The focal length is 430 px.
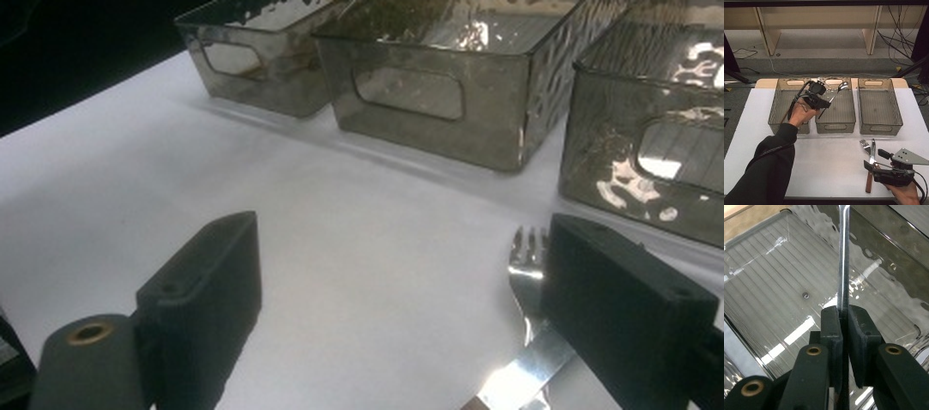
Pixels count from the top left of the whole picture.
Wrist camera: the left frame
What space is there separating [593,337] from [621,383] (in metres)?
0.01

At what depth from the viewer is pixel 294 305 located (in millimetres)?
217

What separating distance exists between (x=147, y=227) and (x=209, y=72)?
18.5 centimetres

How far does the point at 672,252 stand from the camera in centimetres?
19.8

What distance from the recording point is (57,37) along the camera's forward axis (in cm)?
62.3

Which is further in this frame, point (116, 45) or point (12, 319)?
point (116, 45)

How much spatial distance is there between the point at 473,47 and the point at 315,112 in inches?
6.53

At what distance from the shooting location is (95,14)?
0.62 meters

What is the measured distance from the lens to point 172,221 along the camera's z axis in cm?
29.1

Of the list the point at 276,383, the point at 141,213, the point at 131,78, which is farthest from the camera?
the point at 131,78

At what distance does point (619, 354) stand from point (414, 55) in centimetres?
20.2

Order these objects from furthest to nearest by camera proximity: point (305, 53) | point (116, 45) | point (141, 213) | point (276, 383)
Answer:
point (116, 45) > point (305, 53) > point (141, 213) > point (276, 383)

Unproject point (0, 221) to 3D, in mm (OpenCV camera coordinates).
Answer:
(-285, 13, 332)

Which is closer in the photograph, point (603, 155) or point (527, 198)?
point (603, 155)

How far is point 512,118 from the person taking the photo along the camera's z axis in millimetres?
232

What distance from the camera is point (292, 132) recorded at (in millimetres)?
351

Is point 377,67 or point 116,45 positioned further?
point 116,45

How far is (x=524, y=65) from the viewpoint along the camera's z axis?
0.21m

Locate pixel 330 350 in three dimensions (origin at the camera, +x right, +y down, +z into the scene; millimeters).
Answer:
(-14, 67, 194)

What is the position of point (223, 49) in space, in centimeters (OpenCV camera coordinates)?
(-12.0, -13.4, 36.7)

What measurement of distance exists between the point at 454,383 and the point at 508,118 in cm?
14.2

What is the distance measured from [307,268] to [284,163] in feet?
0.36

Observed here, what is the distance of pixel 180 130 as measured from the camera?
392 mm
